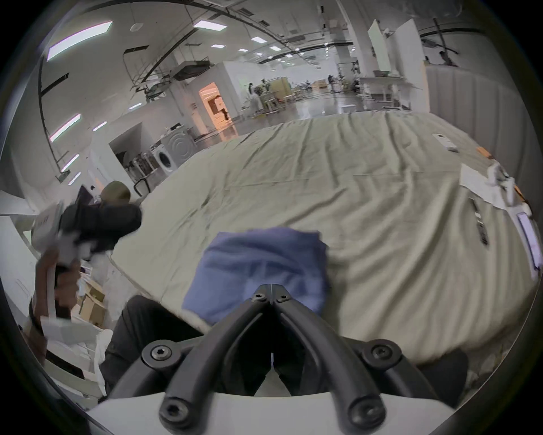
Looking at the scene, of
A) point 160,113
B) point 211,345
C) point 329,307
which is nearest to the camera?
point 211,345

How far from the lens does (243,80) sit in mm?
5161

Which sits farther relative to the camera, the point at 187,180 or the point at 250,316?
the point at 187,180

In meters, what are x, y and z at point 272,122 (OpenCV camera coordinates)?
(0.011, -2.494, 3.733)

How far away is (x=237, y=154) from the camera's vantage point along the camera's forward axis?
740mm

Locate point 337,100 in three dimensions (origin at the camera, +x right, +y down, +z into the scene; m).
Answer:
(2.050, -3.631, 3.840)

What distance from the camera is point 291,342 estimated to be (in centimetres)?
6.9

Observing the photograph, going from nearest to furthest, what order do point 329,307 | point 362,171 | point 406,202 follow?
point 329,307 < point 406,202 < point 362,171

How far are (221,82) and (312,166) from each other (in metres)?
7.673

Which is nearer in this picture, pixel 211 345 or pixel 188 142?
pixel 211 345

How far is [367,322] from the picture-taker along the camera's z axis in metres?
0.147

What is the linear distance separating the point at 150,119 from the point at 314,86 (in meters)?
7.027

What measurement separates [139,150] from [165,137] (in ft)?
17.685

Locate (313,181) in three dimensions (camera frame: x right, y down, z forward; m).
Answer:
(0.102, -0.087, 0.379)

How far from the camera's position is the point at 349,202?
0.294 m

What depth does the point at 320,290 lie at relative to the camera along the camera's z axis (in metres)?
0.161

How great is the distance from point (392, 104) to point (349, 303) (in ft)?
14.738

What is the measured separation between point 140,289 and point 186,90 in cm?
870.9

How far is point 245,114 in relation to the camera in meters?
5.621

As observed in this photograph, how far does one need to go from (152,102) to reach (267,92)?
16.967 feet

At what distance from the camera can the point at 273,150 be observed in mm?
620

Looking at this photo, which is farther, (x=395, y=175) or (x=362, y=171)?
(x=362, y=171)

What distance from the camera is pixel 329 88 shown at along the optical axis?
492.8 centimetres
